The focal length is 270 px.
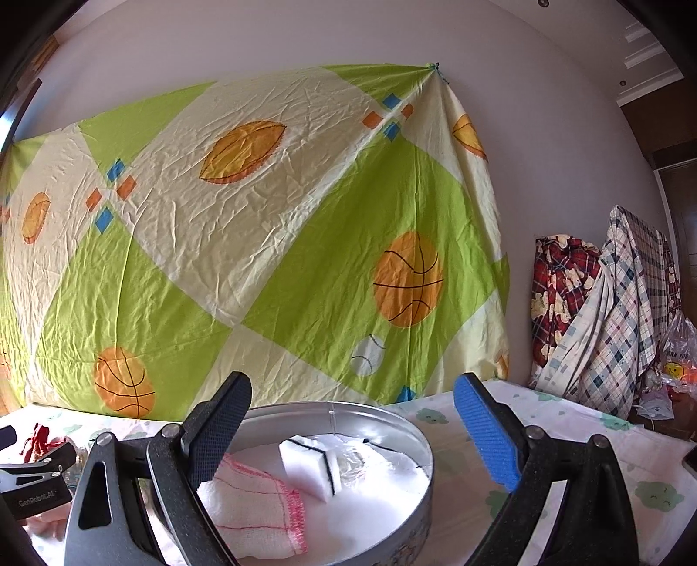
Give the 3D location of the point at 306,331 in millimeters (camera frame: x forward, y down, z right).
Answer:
(431, 52, -74)

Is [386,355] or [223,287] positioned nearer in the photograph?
[223,287]

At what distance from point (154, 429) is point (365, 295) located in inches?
17.70

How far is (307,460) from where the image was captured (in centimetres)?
21.4

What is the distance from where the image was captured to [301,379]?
43.0 cm

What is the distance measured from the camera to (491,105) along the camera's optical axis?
51.5 cm

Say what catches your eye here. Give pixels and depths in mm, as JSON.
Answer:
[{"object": "white sponge", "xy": [309, 470], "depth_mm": 213}]

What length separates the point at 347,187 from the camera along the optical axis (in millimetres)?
414

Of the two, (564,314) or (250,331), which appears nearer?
(250,331)

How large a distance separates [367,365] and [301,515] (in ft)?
0.953

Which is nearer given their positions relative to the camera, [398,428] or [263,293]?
[398,428]

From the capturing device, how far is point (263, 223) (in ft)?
1.278

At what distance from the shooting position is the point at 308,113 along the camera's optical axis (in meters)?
0.400

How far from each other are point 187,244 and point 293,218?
0.572ft

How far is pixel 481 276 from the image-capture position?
1.483ft

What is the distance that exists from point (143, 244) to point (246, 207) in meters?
0.190

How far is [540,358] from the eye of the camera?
1.655 feet

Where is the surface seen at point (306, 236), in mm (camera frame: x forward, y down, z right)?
(402, -98, -70)
